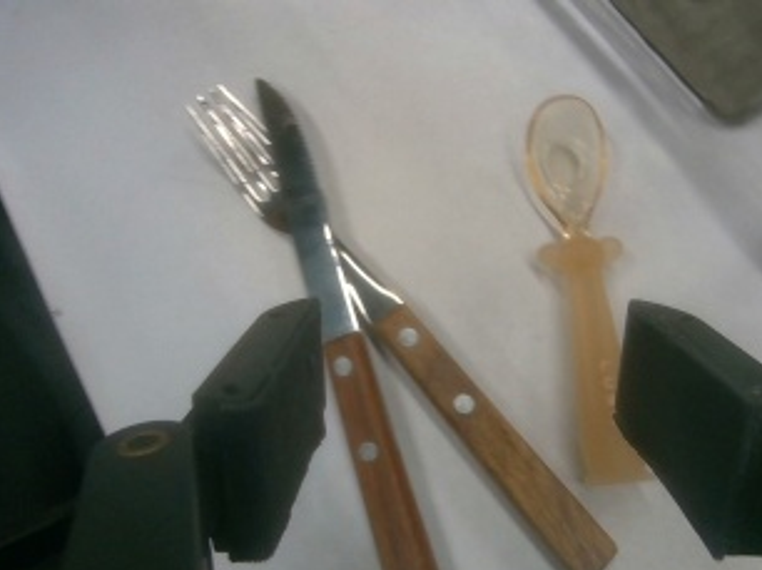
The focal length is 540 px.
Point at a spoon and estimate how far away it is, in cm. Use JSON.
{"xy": [569, 138], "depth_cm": 20.2}
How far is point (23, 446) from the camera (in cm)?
21.1
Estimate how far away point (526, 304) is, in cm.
18.5
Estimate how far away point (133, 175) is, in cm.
20.5
